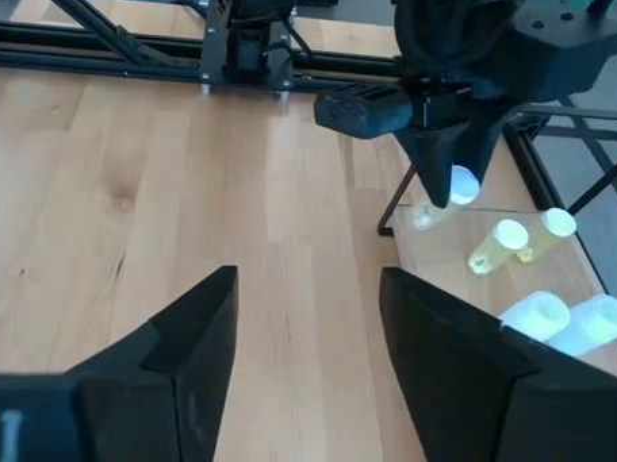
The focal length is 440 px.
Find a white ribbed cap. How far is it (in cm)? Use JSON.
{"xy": [464, 183], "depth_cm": 31.2}
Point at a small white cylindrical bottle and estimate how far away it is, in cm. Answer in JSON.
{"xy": [602, 320], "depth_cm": 33.9}
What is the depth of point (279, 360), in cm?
39.6
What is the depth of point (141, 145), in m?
0.528
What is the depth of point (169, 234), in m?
0.460
